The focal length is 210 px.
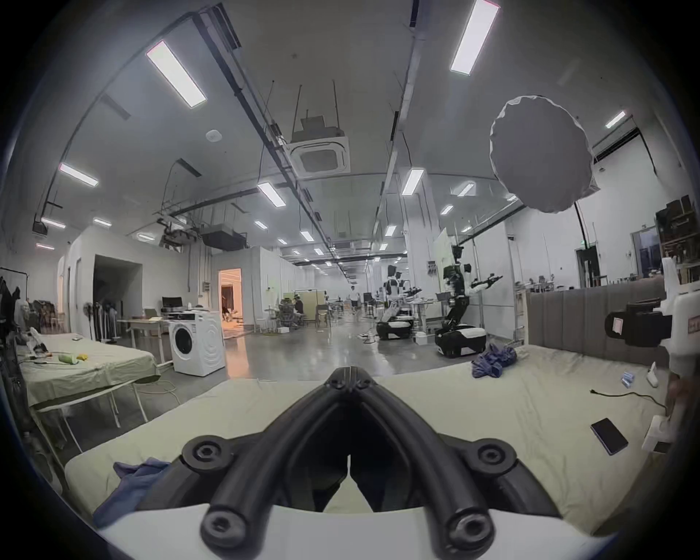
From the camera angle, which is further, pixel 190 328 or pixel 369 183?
pixel 369 183

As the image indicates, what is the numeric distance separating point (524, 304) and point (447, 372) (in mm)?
745

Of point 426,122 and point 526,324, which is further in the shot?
point 426,122

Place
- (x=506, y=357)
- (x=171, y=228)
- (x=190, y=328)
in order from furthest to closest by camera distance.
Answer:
1. (x=171, y=228)
2. (x=190, y=328)
3. (x=506, y=357)

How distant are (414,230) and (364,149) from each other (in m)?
3.046

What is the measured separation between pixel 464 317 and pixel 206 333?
468.5cm

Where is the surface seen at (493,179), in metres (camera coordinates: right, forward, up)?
(5.822, 6.432, 4.096)

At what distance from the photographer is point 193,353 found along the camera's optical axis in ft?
6.754

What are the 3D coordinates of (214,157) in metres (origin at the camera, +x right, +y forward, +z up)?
(-4.003, 4.565, 3.665)

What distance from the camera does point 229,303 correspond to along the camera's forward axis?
23.326ft

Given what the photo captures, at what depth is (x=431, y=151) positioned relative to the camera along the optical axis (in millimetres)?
5379

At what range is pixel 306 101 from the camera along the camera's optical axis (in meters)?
3.463

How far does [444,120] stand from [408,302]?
4763 mm

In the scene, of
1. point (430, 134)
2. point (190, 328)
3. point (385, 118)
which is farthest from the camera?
point (430, 134)

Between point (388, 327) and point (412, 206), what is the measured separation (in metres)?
4.466

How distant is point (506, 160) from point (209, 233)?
743.6 centimetres

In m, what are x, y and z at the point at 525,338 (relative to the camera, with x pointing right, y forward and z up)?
(1.231, 1.071, -0.408)

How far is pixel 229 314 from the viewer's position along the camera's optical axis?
7068 millimetres

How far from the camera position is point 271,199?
4.600 meters

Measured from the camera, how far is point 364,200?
8.242 meters

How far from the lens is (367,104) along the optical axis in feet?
11.918

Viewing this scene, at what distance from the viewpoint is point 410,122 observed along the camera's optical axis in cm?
418.6
